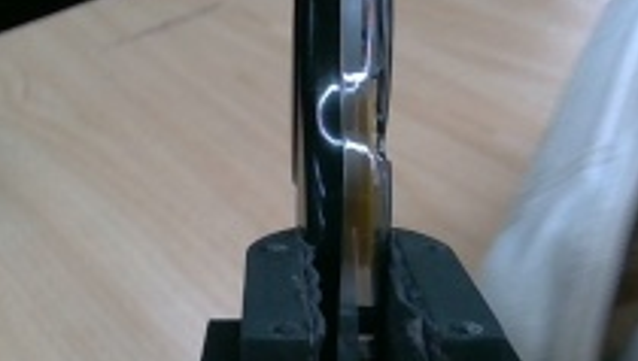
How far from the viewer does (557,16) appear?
448mm

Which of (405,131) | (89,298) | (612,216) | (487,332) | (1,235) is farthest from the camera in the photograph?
(405,131)

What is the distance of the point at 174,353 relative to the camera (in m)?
0.24

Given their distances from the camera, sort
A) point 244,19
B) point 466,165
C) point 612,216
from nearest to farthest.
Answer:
1. point 612,216
2. point 466,165
3. point 244,19

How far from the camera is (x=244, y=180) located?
0.32m

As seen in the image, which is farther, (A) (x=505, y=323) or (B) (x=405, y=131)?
(B) (x=405, y=131)

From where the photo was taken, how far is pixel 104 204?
31.3 cm

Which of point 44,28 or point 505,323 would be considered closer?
point 505,323

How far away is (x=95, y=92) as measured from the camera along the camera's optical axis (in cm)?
39.4

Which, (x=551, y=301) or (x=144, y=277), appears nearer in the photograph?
(x=551, y=301)

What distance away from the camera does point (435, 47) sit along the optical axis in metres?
0.42

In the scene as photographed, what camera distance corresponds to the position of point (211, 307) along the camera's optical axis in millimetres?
261

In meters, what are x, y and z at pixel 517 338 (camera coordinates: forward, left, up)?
(0.139, -0.042, -0.034)

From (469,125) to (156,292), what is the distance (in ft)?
0.61

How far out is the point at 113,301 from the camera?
0.27 meters

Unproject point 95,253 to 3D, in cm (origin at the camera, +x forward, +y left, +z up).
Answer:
(28.8, 10.0, -3.3)

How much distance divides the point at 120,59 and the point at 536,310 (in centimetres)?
34.9

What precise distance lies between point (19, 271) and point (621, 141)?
24.2 centimetres

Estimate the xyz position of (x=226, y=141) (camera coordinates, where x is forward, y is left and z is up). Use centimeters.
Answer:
(35.0, 4.9, 2.0)

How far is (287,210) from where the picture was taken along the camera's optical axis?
0.31 metres

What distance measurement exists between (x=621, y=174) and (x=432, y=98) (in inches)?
9.46

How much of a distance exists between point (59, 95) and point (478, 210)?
252 mm
